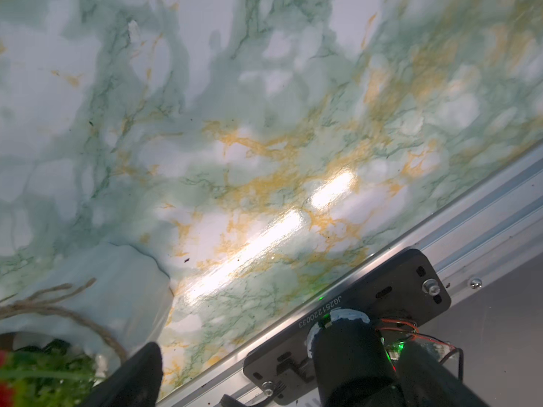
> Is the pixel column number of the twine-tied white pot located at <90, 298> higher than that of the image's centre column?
no
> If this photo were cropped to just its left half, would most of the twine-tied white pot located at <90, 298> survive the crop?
yes
